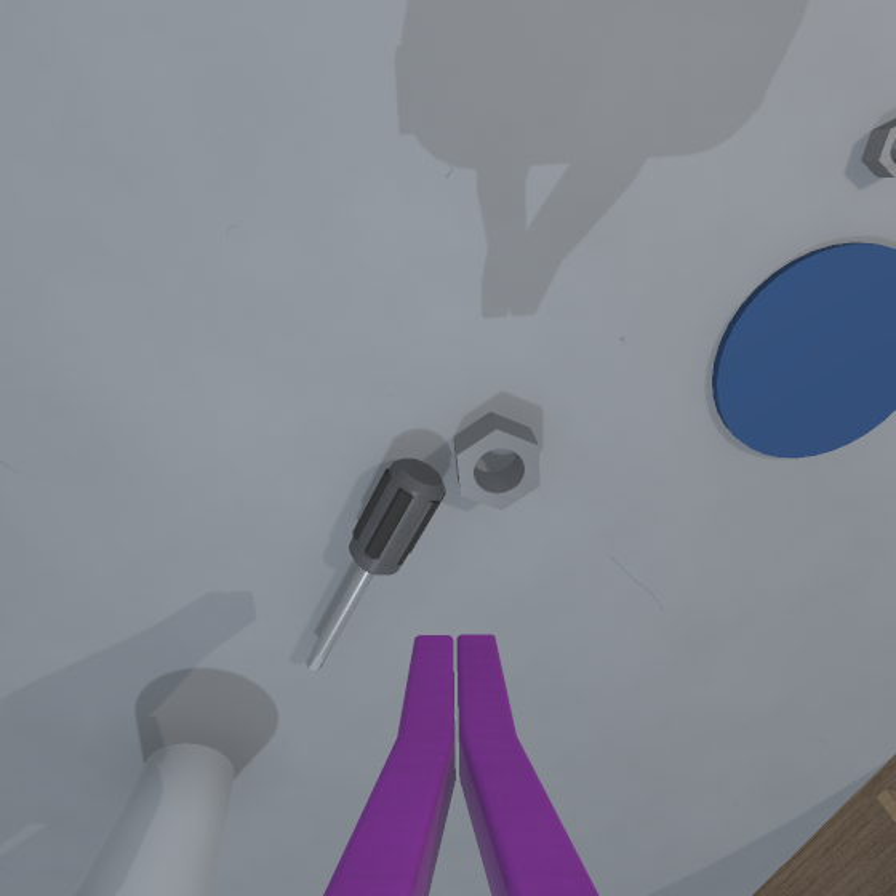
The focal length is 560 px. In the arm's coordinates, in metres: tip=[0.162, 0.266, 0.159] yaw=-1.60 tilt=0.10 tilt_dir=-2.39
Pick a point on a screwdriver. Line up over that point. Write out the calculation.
Screwdriver: pixel (384, 538)
Spot straight below the gripper: (432, 446)
Gap right in the picture ≈ -0.021 m
Gap up in the picture ≈ -0.026 m
Picture right, in the arm's axes = (cos(yaw), sin(yaw)) = (cos(-1.60), sin(-1.60)) = (-0.029, -1.000)
Picture up, in the arm's axes = (-sin(yaw), cos(yaw)) = (1.000, -0.029)
Move = gap right × picture right + gap up × picture up = -0.021 × (-0.029, -1.000) + (-0.026) × (1.000, -0.029) = (-0.025, 0.022) m
Goal = tip + move = (0.162, 0.266) + (-0.025, 0.022) = (0.137, 0.288) m
Distance to move = √((-0.025)² + 0.022²) = 0.033 m
Lined up before the move (within 0.02 m)? 0.033 ≥ 0.02, so no
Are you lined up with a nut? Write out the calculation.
Nut: pixel (501, 480)
Spot straight below the gripper: (432, 446)
Gap right in the picture ≈ 0.027 m
Gap up in the picture ≈ -0.014 m
Picture right, in the arm's axes = (cos(yaw), sin(yaw)) = (cos(-1.60), sin(-1.60)) = (-0.029, -1.000)
Picture up, in the arm's axes = (-sin(yaw), cos(yaw)) = (1.000, -0.029)
Move = gap right × picture right + gap up × picture up = 0.027 × (-0.029, -1.000) + (-0.014) × (1.000, -0.029) = (-0.015, -0.027) m
Goal = tip + move = (0.162, 0.266) + (-0.015, -0.027) = (0.147, 0.239) m
Distance to move = √((-0.015)² + (-0.027)²) = 0.031 m
Lined up (within 0.02 m)? 0.031 ≥ 0.02, so no
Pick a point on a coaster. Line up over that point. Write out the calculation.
Coaster: pixel (812, 354)
Spot straight below the gripper: (432, 446)
Gap right in the picture ≈ 0.151 m
Gap up in the picture ≈ 0.033 m
Picture right, in the arm's axes = (cos(yaw), sin(yaw)) = (cos(-1.60), sin(-1.60)) = (-0.029, -1.000)
Picture up, in the arm's axes = (-sin(yaw), cos(yaw)) = (1.000, -0.029)
Move = gap right × picture right + gap up × picture up = 0.151 × (-0.029, -1.000) + 0.033 × (1.000, -0.029) = (0.029, -0.152) m
Goal = tip + move = (0.162, 0.266) + (0.029, -0.152) = (0.191, 0.114) m
Distance to move = √(0.029² + (-0.152)²) = 0.155 m
Lined up before the move (within 0.02 m)? 0.155 ≥ 0.02, so no
